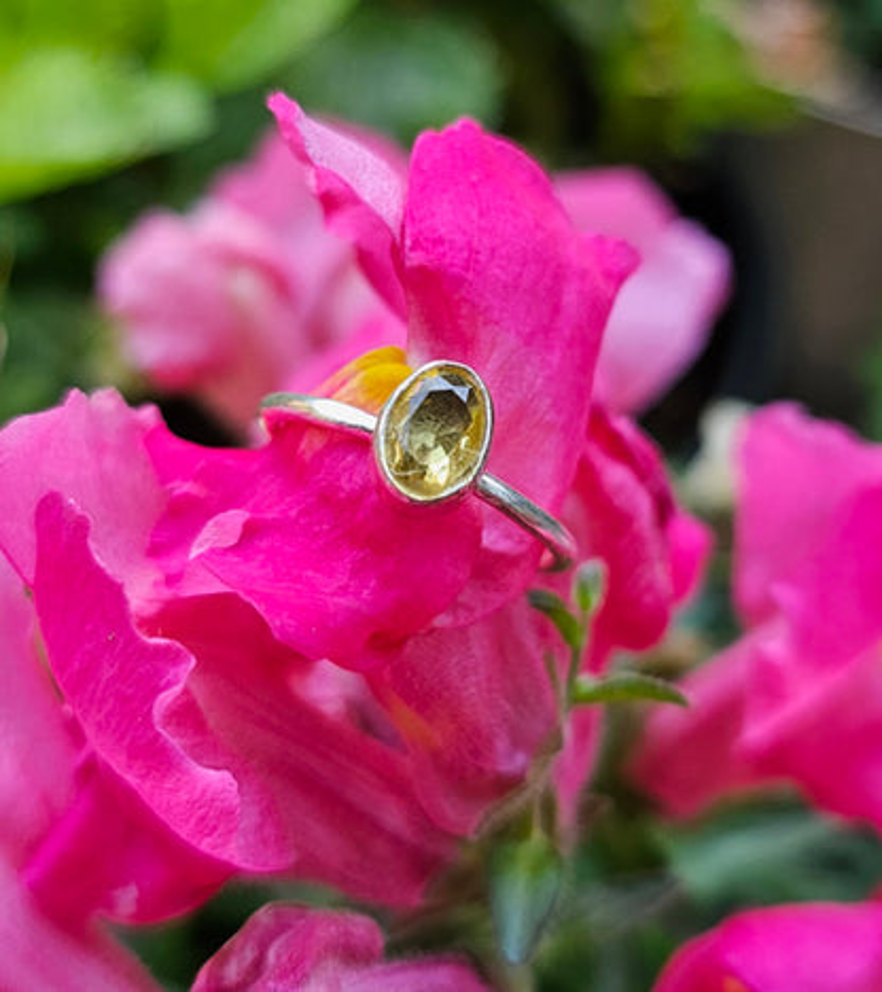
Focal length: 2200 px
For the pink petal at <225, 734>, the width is 1.8 cm.
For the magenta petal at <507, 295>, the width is 1.4 cm.
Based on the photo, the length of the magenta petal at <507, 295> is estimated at 2.4 cm.
